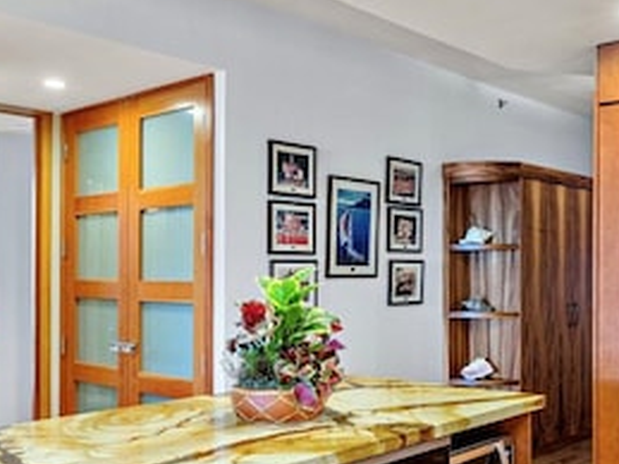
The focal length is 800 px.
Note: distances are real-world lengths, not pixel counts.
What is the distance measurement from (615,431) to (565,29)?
5.78 feet

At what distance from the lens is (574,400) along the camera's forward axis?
5726 millimetres

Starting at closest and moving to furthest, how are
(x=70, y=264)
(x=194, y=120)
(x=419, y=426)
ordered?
(x=419, y=426) → (x=194, y=120) → (x=70, y=264)

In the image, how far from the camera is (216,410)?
2386 mm

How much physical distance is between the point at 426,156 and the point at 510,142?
100 centimetres

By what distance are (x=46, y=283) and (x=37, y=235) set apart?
29 centimetres

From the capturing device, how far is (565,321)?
18.4 ft

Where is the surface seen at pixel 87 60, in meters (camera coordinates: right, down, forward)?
(-0.99, -0.76, 3.87)

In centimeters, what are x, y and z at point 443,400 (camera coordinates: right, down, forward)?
(43, 53, 247)

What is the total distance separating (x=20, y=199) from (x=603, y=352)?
418 centimetres

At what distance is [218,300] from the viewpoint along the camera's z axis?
13.1ft

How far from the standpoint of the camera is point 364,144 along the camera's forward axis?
4.74m

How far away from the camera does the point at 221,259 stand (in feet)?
13.0

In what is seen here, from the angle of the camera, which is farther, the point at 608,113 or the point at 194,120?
the point at 194,120

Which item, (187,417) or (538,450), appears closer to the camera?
(187,417)

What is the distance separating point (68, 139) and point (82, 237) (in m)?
0.59

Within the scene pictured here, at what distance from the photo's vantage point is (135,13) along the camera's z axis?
368 centimetres

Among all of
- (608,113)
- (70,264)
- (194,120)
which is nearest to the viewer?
(608,113)

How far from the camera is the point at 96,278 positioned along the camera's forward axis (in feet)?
15.6

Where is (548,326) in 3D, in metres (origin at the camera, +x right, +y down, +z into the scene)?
(1.67, 0.66, 5.43)

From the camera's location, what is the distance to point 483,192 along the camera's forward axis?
5.44m

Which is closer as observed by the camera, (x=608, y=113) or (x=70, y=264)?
(x=608, y=113)

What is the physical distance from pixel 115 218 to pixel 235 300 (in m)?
1.04
